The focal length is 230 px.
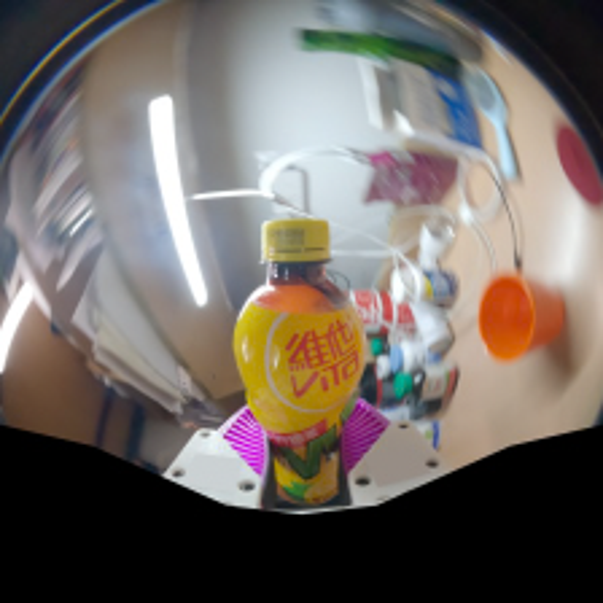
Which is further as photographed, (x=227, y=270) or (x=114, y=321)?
(x=227, y=270)

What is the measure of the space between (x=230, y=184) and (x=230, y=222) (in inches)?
4.05

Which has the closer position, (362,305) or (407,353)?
(407,353)

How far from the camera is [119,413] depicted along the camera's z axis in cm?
64.3

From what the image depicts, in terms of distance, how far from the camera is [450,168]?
274mm

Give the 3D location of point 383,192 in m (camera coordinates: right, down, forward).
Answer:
(0.125, -0.167, 0.323)

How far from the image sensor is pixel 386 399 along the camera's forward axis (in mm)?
454

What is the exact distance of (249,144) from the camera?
0.42 meters

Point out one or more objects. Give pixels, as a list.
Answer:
- yellow drink bottle (305,351)
- orange cup (512,316)
- dark band (429,286)

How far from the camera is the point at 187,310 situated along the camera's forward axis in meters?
0.36

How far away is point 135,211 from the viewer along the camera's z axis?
0.685 feet

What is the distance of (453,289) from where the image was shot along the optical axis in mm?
328

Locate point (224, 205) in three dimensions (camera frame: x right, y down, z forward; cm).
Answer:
(-19.5, -23.5, 53.0)

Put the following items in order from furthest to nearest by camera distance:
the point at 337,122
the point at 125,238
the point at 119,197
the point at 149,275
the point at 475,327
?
the point at 337,122
the point at 475,327
the point at 149,275
the point at 125,238
the point at 119,197

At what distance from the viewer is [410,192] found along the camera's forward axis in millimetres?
325

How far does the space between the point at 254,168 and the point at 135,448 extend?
3.677 feet

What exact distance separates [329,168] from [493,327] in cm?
45.5

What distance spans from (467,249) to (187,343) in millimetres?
483
